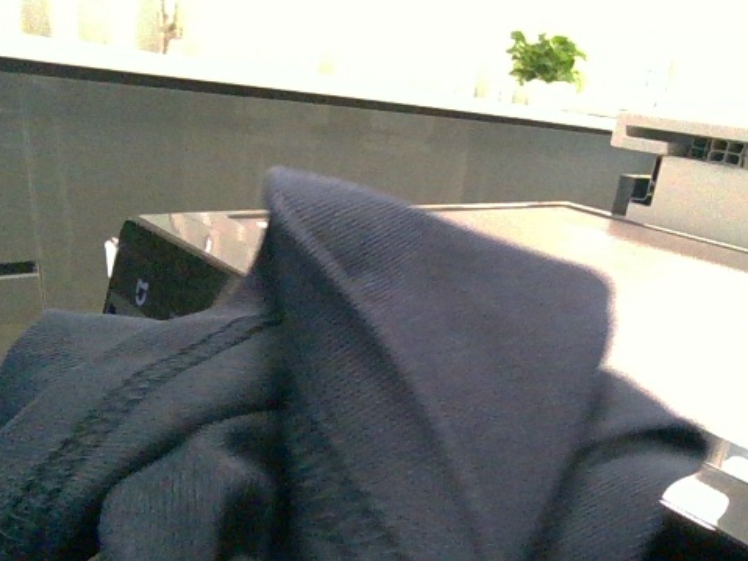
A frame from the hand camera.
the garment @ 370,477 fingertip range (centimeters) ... 2.7
